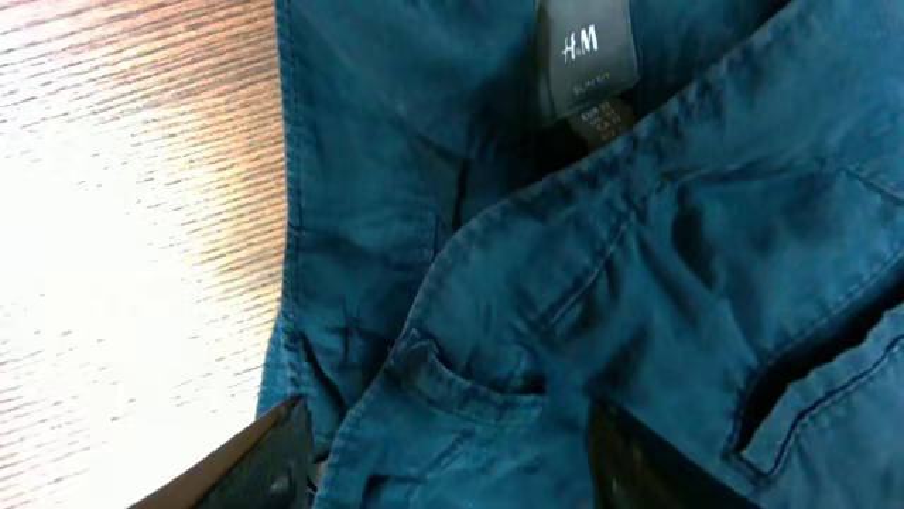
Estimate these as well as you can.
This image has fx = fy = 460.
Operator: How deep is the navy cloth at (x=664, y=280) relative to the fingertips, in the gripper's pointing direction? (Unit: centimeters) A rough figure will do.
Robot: Around 3 cm to go.
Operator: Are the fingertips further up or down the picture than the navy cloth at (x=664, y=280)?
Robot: In the picture, the fingertips appear further down.
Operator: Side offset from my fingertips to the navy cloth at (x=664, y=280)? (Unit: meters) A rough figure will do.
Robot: Should be 0.06 m right.
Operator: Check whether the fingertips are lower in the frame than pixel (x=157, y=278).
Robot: Yes.
